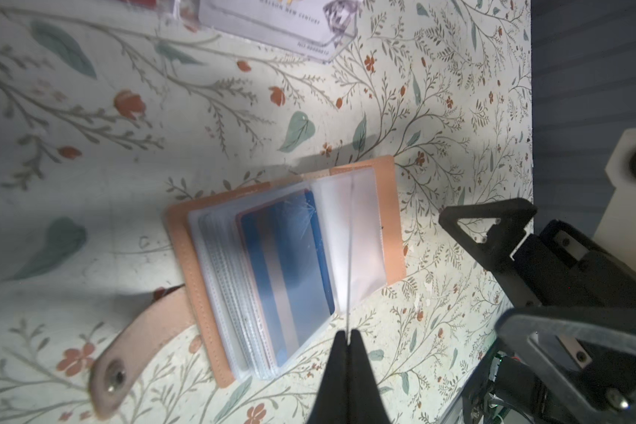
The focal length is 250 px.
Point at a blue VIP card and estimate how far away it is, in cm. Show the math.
Position in the image: (280, 231)
Edges: (273, 202), (308, 338)
Apparent size = √((308 - 273)² + (338 - 202)²) = 140 px
True size ≈ 8.6 cm
Depth = focal length · true size / apparent size = 250 · 8.6 / 140 = 15.4 cm
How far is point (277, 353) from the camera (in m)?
0.143
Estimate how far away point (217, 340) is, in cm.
14.0
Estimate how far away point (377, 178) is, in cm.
19.3
